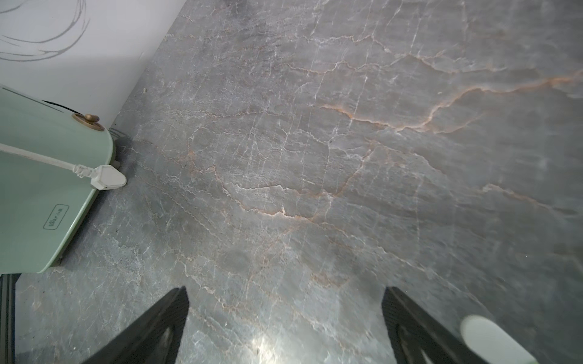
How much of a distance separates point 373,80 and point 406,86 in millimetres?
25

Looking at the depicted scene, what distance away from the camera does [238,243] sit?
0.599ft

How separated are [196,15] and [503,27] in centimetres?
40.5

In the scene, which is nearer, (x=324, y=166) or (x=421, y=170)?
(x=421, y=170)

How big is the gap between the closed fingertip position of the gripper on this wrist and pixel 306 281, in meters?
0.056

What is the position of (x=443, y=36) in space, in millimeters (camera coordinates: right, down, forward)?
(116, -99, 149)

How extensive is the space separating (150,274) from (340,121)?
0.248m

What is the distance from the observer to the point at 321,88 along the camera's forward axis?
0.187 m

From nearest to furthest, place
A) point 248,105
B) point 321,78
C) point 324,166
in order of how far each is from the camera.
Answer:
point 324,166, point 321,78, point 248,105

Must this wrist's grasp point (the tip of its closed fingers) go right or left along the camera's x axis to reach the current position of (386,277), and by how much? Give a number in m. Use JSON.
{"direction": "right", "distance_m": 0.061}

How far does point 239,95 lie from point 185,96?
4.21 inches

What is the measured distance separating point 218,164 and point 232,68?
123mm

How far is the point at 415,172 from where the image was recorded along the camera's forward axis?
133mm

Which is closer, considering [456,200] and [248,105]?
[456,200]

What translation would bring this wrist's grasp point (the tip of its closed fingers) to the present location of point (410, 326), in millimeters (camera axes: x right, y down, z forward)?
(46, 0, -20)

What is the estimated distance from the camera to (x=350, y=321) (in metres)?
0.127

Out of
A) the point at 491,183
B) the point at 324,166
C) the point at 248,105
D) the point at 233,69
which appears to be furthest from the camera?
the point at 233,69

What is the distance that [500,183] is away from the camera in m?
0.113

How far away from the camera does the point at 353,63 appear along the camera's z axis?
0.178 metres

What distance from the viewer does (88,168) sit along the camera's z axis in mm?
266

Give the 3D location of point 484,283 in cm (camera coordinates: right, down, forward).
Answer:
(10.3, 5.0, 10.5)

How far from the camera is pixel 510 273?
0.334ft

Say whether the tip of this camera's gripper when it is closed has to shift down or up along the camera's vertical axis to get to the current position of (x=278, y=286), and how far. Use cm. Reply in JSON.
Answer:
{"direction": "down", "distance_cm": 2.4}

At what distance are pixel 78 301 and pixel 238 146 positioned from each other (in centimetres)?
30.5

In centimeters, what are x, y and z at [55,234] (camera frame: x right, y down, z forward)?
(-33.1, 7.2, 29.3)

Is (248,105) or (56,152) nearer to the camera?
(248,105)

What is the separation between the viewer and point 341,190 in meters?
0.152
